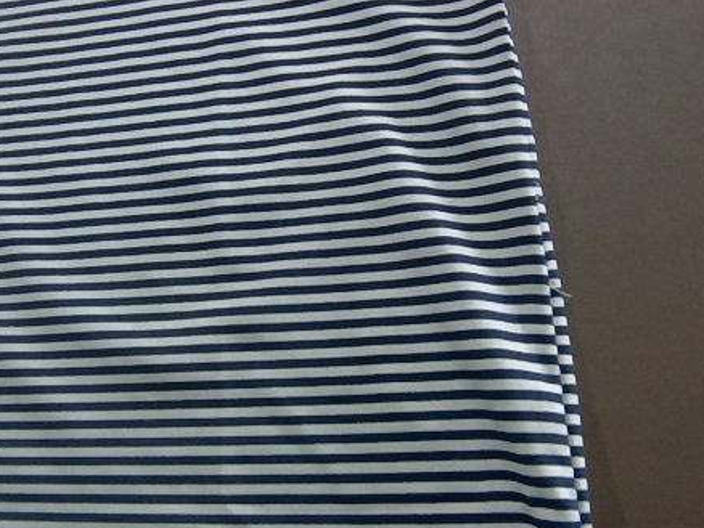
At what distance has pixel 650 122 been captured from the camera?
0.252 meters

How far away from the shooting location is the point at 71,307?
0.874ft

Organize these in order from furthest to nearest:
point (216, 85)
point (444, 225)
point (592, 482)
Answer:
point (216, 85), point (444, 225), point (592, 482)

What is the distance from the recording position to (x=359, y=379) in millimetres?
244

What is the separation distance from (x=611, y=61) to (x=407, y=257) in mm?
98

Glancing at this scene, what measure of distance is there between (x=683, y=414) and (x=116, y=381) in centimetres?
18.5

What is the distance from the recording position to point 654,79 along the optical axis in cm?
25.6

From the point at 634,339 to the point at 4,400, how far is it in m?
0.216

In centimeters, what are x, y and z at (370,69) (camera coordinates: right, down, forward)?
(0.7, -7.1, 27.3)

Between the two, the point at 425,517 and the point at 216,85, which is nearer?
the point at 425,517

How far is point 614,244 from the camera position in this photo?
24.5 cm

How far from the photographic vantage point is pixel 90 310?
0.265m

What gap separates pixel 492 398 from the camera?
0.230 metres

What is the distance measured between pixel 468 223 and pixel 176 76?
12.7 centimetres

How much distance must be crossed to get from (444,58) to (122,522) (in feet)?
0.640

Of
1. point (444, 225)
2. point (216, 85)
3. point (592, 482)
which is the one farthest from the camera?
point (216, 85)

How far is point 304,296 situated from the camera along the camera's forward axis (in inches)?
10.00

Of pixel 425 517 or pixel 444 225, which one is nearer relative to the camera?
pixel 425 517

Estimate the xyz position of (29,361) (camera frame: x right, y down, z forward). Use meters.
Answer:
(-0.116, 0.035, 0.264)

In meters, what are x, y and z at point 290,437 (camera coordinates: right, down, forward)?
(-0.020, 0.057, 0.243)

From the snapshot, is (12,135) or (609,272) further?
(12,135)

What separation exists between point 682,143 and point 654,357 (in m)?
0.072

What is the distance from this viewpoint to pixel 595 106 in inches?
10.13
